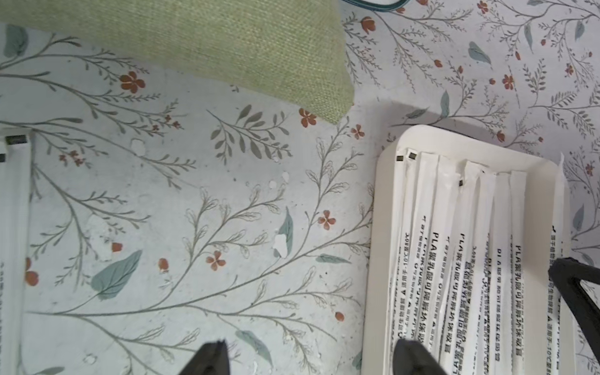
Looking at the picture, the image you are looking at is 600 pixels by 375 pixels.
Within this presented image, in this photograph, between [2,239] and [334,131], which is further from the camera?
[334,131]

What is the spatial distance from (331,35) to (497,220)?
0.737 ft

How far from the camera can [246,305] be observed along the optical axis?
0.752 ft

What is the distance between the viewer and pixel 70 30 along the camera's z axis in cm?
16.7

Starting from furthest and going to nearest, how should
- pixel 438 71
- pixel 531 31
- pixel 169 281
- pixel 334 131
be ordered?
pixel 531 31 → pixel 438 71 → pixel 334 131 → pixel 169 281

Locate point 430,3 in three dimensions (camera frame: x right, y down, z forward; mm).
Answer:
(130, -172, 312)

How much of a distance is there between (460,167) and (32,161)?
0.31 m

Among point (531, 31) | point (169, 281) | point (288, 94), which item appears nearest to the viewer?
point (288, 94)

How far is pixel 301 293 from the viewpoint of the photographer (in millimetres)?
241

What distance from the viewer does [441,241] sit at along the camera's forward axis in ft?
0.89

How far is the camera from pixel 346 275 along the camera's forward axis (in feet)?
0.83

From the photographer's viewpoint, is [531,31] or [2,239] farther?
[531,31]

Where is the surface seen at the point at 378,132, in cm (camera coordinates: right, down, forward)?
(6.8, -4.5, 27.7)

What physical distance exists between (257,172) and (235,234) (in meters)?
0.04

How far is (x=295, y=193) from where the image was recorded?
0.25 metres

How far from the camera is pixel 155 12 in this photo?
0.502ft

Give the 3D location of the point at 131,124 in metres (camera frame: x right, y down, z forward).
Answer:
(-0.109, -0.039, 0.220)

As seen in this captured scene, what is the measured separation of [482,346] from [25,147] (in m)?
0.35

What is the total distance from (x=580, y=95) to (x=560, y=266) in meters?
0.25

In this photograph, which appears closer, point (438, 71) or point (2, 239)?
point (2, 239)

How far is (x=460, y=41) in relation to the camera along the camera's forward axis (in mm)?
318

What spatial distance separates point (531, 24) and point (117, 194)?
0.44 metres

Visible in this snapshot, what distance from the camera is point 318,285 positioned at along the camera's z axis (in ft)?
0.81
